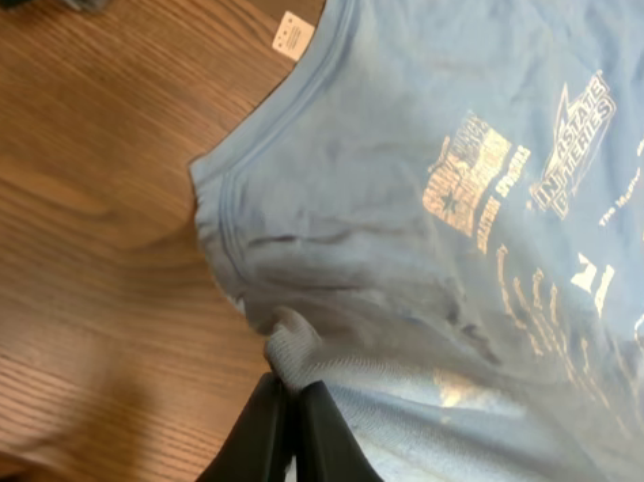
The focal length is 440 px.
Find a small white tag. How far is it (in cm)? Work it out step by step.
Position in the image: (294, 35)
Edge pixels: (282, 54), (302, 19)
Size in pixels = sqrt((302 - 282)**2 + (54 - 19)**2) = 40 px
Real size ~ 2.6 cm
Depth = focal length * real size / size in pixels = 440 * 2.6 / 40 = 28.6 cm
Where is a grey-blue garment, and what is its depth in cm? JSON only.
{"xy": [462, 192], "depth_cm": 34.8}
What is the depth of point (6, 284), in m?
0.278
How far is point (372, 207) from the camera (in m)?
0.331
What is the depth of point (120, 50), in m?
0.269
